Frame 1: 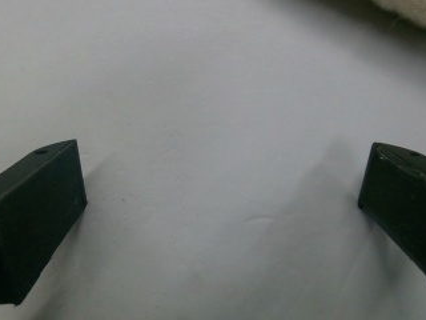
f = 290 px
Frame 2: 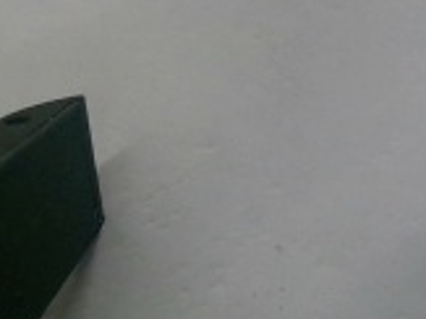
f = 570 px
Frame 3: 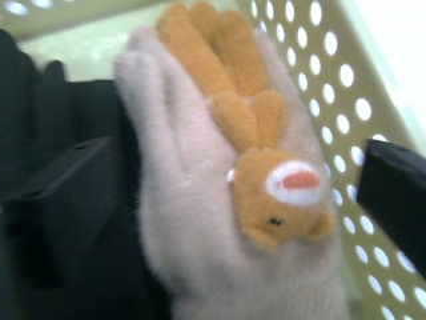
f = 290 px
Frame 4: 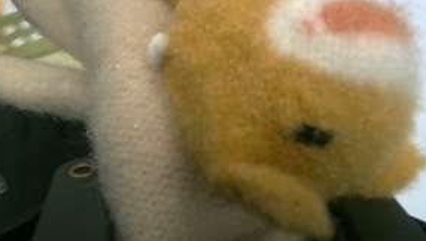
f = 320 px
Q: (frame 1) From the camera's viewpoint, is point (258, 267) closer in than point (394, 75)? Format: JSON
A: {"estimate": true}
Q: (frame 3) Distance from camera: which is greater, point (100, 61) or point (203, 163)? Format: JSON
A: {"estimate": "point (100, 61)"}
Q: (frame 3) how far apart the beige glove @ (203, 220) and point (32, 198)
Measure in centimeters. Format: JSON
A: {"estimate_cm": 7.1}
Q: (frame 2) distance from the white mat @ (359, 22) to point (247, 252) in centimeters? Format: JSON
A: {"estimate_cm": 5.1}
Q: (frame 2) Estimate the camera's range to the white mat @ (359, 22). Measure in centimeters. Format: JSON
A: {"estimate_cm": 11.0}
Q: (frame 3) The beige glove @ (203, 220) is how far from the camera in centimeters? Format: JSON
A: {"estimate_cm": 12.4}
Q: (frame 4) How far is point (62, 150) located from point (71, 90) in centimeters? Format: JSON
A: {"estimate_cm": 13.6}
